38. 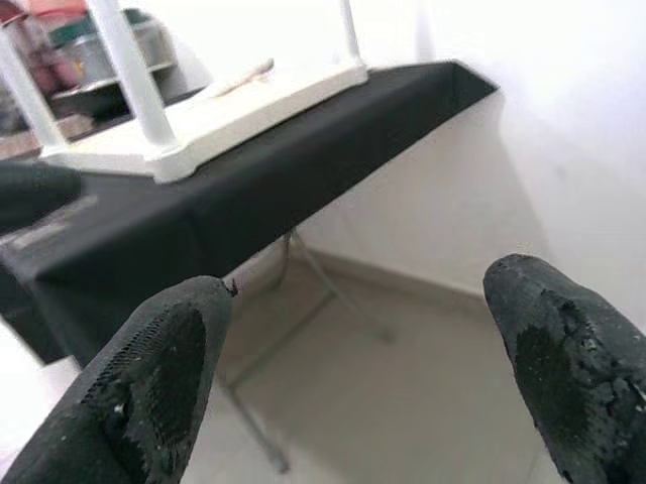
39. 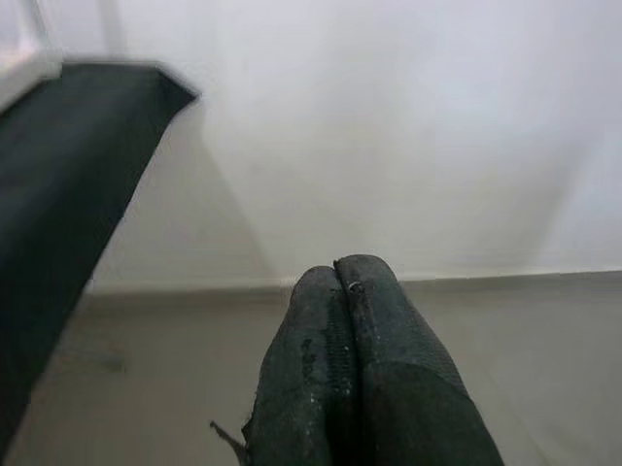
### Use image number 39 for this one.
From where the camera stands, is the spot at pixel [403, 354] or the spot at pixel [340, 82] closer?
The spot at pixel [403, 354]

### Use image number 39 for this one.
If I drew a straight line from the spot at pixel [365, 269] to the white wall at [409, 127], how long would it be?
About 868 millimetres

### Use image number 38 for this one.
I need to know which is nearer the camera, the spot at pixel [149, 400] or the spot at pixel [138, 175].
The spot at pixel [149, 400]

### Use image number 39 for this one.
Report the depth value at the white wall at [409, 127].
About 895 millimetres

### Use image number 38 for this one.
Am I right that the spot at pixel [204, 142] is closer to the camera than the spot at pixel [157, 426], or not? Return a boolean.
False

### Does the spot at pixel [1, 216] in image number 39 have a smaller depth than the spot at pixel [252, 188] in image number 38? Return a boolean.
True

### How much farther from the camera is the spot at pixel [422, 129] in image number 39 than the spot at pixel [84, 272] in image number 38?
519 millimetres

